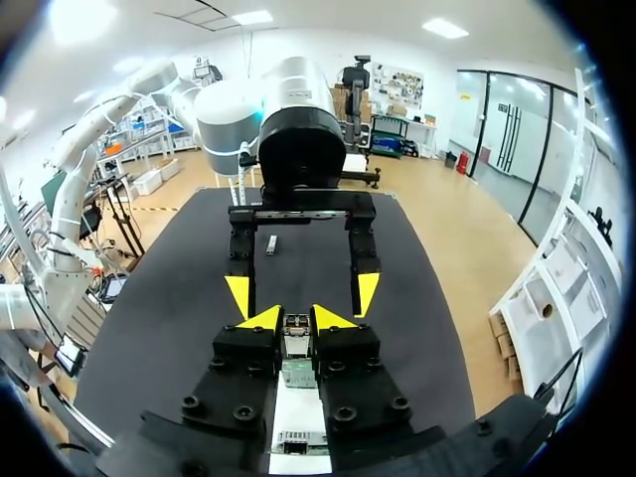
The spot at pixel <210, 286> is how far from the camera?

36 centimeters

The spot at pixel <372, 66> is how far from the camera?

288 centimeters

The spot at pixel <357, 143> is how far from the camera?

220 centimeters

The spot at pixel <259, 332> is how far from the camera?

9 centimeters

